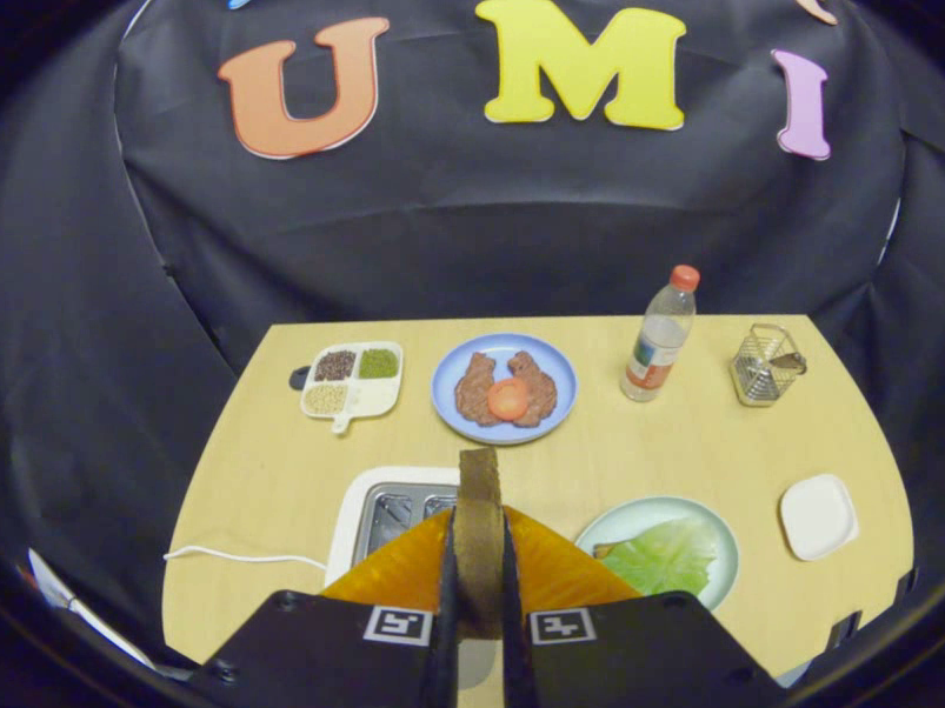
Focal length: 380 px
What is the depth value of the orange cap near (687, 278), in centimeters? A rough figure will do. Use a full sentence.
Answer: In this image, the depth of the orange cap near (687, 278) is roughly 36 centimeters.
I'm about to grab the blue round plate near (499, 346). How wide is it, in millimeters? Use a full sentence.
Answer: The breadth of the blue round plate near (499, 346) is about 200 millimeters.
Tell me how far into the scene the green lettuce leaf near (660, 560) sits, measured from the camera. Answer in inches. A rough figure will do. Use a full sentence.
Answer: The green lettuce leaf near (660, 560) lies at roughly 12 inches from the camera.
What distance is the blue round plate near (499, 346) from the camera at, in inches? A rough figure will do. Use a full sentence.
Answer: Seen from the camera, the blue round plate near (499, 346) lies at a depth of 23 inches.
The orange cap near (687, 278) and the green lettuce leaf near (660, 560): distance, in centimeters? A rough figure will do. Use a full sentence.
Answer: From the orange cap near (687, 278) to the green lettuce leaf near (660, 560) it is 35 centimeters.
